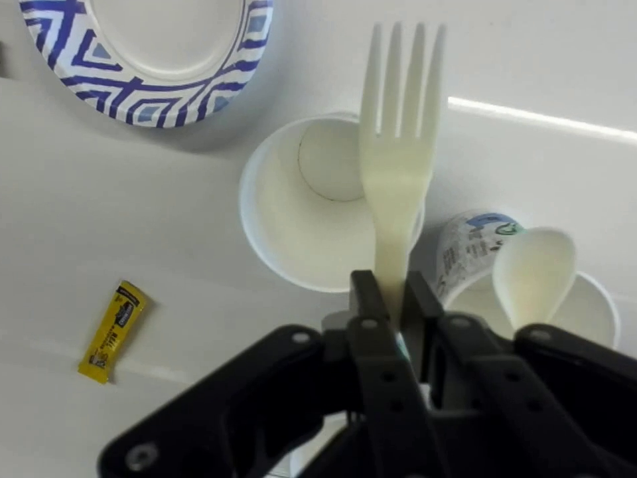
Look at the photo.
Prompt: From the camera, how far is the cream plastic fork in centimeters?
Response: 16.0 cm

Prompt: what is distance between the surface at <178, 265> and the paper cup located at <299, 233>
Report lengths in centimeters.
Response: 15.1 cm

Prompt: Find a cream plastic spoon and give the pixel.
Response: <535, 269>

Prompt: Determine the distance from the surface at <421, 101> to the surface at <127, 200>. Report lengths in centimeters.
Response: 27.0 cm

Prompt: If I'm looking through this camera, how far away is the surface at <2, 283> in centimeters?
Response: 40.6 cm

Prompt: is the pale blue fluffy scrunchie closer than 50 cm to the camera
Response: not in view

